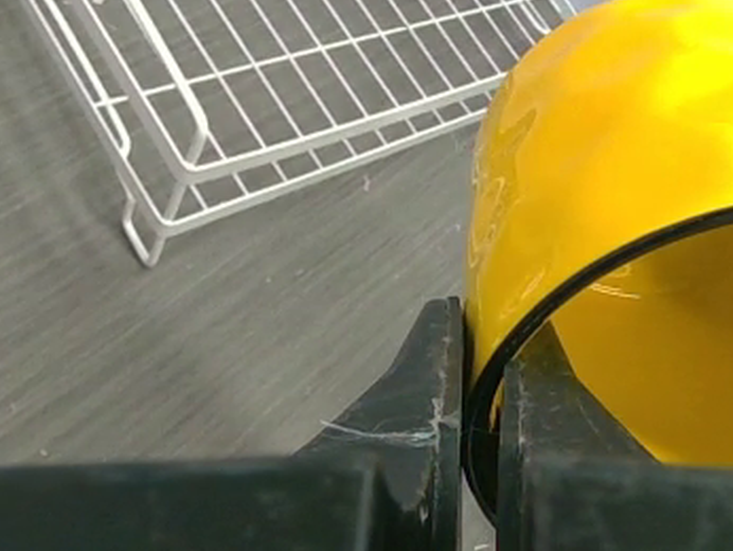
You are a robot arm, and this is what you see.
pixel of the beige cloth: Not in view.
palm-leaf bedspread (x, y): Not found.
